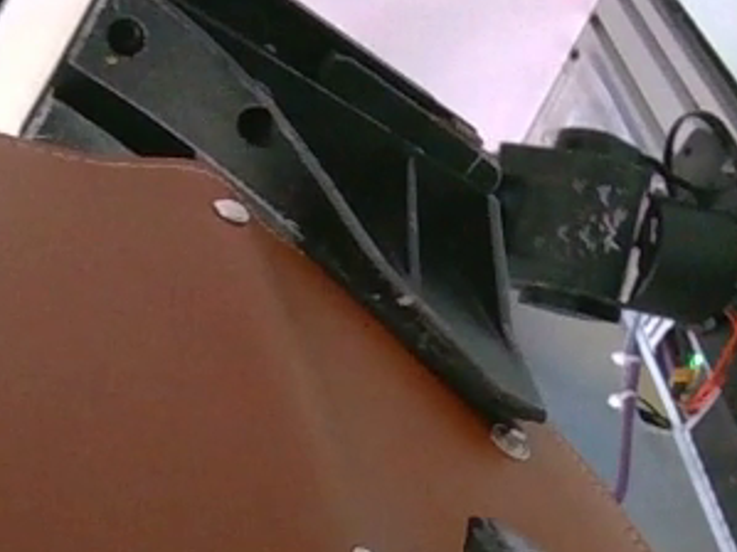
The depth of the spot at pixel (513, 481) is eighteen centimetres.
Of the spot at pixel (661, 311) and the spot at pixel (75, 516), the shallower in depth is the spot at pixel (75, 516).
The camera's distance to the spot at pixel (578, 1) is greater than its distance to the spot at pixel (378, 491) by sixty-eight centimetres.
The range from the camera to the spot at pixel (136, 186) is eighteen centimetres.
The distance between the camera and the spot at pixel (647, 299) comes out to fifty-six centimetres.
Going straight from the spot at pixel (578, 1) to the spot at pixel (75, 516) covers seventy-eight centimetres.
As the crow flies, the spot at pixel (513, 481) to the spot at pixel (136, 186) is eight centimetres.
